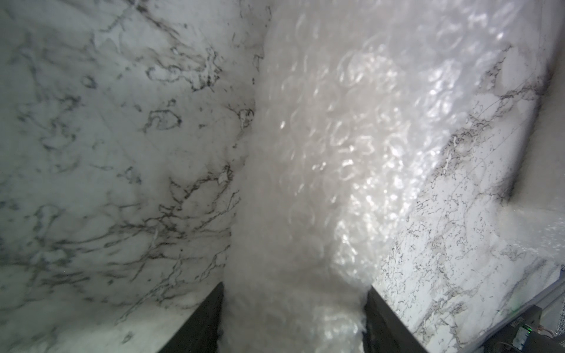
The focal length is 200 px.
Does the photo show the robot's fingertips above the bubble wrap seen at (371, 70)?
No.
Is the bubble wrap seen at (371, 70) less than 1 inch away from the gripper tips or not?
No.
